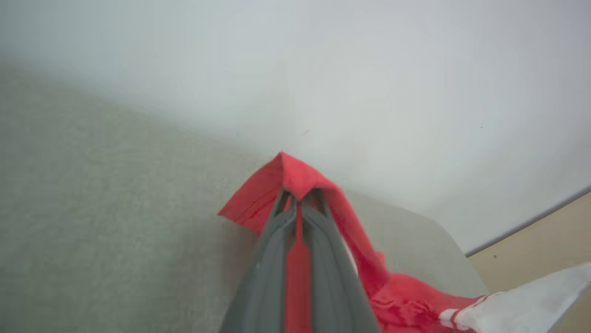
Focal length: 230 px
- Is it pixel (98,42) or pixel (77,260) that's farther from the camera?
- Pixel (98,42), it's more distant.
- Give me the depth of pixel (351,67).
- Maybe 0.384 metres.
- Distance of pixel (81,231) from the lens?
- It's about 0.141 metres away.
